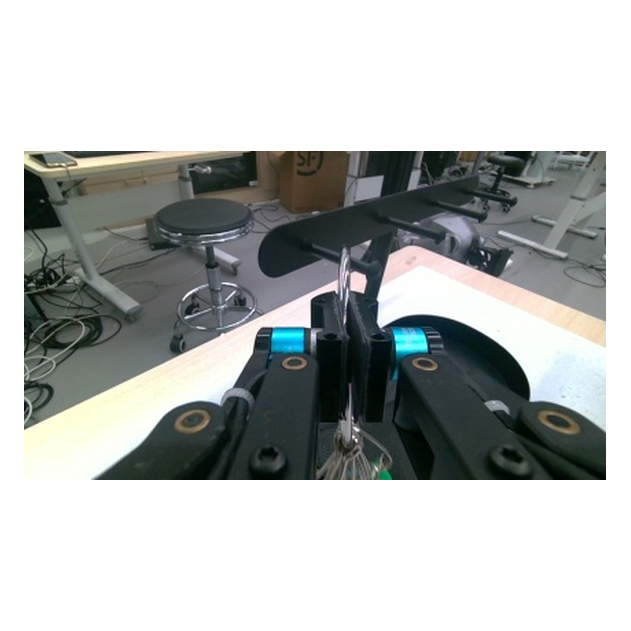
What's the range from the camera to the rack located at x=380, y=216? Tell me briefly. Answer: It's roughly 0.6 feet from the lens.
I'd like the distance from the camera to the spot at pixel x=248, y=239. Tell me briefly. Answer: That's 6.8 feet.
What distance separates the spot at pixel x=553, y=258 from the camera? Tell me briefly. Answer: Its depth is about 7.0 feet.
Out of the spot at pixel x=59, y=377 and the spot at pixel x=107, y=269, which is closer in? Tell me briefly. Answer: The spot at pixel x=59, y=377, I think.
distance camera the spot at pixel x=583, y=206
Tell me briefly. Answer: The depth is 6.7 feet.
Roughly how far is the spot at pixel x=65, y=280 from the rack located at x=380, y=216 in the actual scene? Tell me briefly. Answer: My estimate is 6.1 feet.
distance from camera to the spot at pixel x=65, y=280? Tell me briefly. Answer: The depth is 4.9 feet.
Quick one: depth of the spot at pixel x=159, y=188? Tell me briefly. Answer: It's 5.0 feet away.
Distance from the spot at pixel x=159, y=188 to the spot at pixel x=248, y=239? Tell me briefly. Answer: Somewhere around 2.2 feet.
